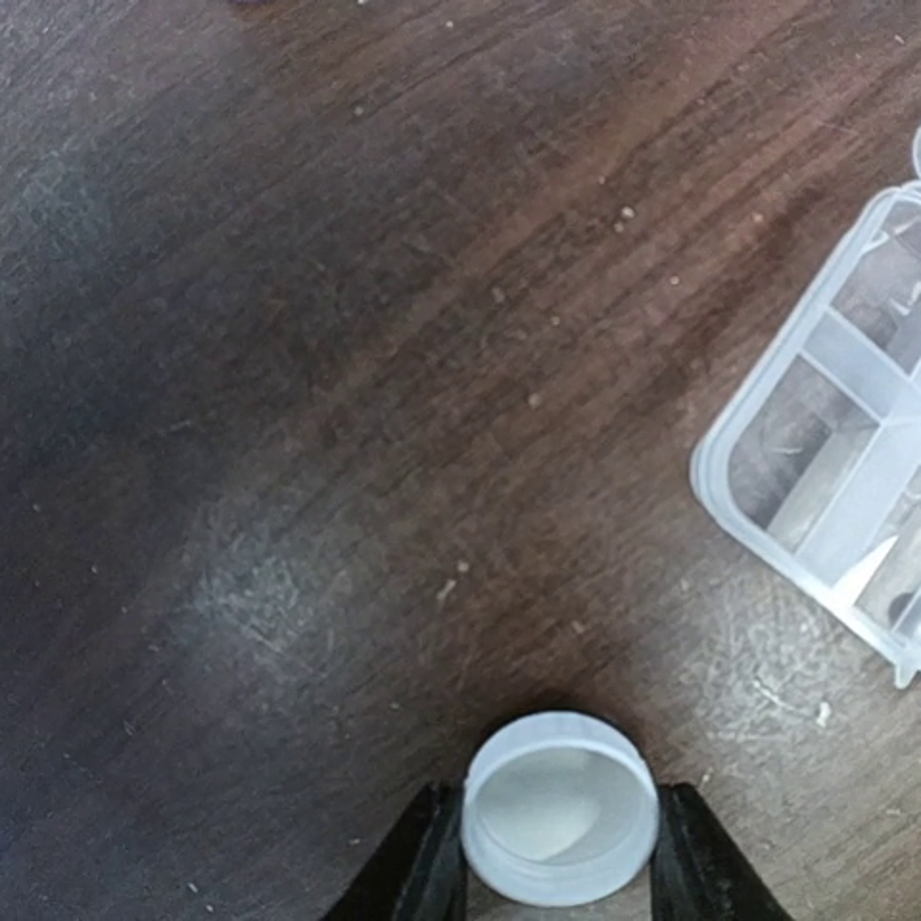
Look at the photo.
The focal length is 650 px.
Q1. How do I reposition the tool tip sideways and up or down so it's aimed at the white bottle cap at 559,797? Measure in cm. Digits only. Positive means right and up.
A1. [0.0, 0.5]

Q2. the depth at the white bottle cap at 559,797? Measure in cm. Digits only.
A2. 9.0

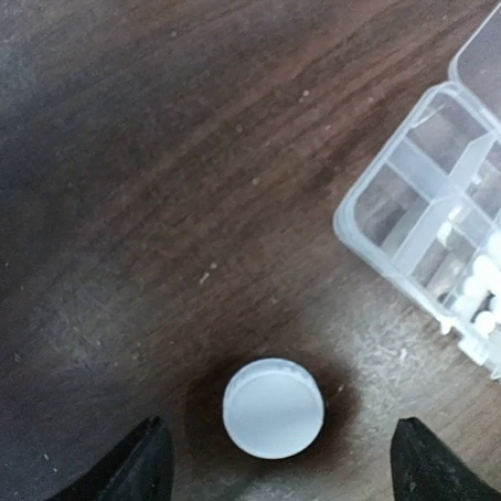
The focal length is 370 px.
Q3. How do I reposition the tool tip sideways and up or down so it's aimed at the white bottle cap at 273,402? Measure in cm. Digits only. Positive means right and up.
A3. [-0.3, 0.4]

Q4. the depth at the white bottle cap at 273,402? Measure in cm. Digits only.
A4. 10.1

